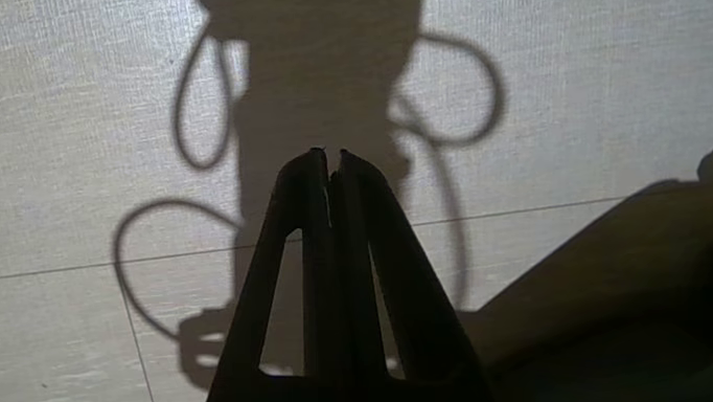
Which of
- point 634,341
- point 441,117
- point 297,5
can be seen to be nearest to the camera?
point 297,5

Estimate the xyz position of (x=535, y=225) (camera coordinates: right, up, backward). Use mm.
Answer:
(120, -17, -487)

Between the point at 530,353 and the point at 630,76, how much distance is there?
20.8cm

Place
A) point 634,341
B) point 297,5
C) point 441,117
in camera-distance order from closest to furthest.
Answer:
point 297,5, point 441,117, point 634,341

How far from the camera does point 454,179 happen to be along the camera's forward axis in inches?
18.40

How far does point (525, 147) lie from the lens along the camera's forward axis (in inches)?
18.24

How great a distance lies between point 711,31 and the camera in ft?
1.464

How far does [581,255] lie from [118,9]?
35.1 cm

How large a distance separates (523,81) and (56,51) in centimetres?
29.3

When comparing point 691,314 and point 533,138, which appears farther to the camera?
point 691,314

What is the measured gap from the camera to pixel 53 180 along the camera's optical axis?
43.8 centimetres

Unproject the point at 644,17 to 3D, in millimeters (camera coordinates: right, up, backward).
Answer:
(172, 111, -438)

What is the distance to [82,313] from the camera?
0.481 metres

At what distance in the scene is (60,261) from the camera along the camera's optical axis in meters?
0.462

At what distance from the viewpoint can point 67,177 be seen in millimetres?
438

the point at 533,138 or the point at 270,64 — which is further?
the point at 533,138

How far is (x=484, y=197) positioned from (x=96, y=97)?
0.264 m

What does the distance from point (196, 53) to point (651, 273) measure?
0.351 meters

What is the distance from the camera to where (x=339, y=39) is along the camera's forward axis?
1.386 ft

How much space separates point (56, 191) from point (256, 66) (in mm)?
161

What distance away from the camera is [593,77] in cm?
45.0

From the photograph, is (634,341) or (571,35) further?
(634,341)

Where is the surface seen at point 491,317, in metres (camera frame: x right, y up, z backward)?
(0.096, -0.085, -0.513)
